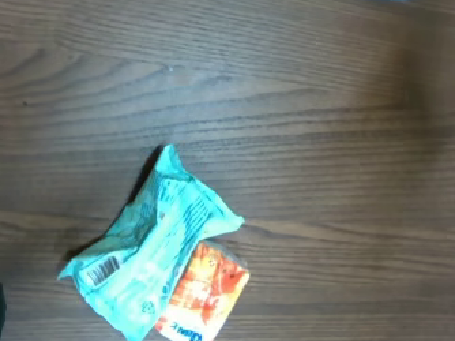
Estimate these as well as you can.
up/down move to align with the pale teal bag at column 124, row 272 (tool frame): down by 157 mm
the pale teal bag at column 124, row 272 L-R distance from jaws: left by 77 mm
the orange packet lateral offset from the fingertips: left by 11 mm
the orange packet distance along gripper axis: 188 mm
